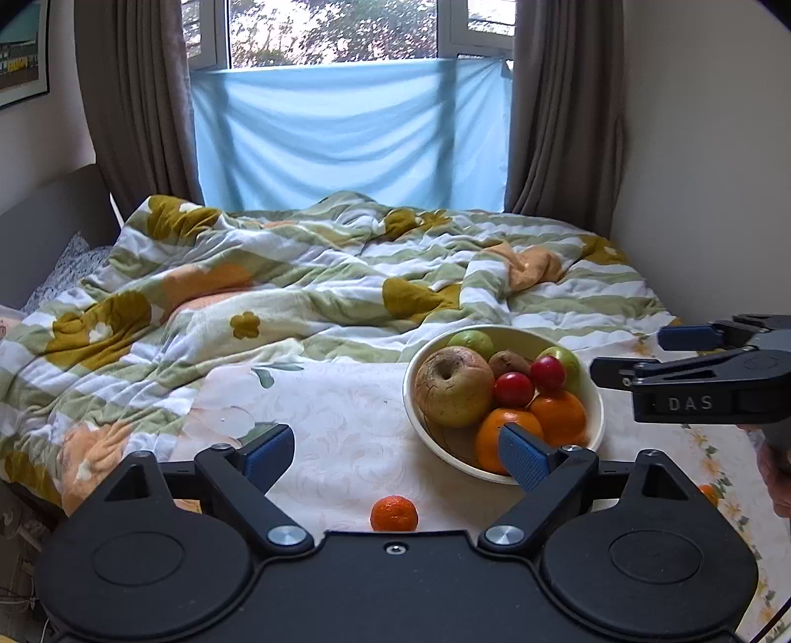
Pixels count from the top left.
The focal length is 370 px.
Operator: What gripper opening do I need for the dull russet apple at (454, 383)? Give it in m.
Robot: ~0.065 m
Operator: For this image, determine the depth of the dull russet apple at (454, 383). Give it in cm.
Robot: ~28.7 cm
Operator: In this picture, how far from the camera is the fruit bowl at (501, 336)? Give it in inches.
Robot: ~15.3 in
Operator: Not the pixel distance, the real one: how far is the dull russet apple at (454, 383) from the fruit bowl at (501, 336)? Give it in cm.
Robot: ~12.9 cm
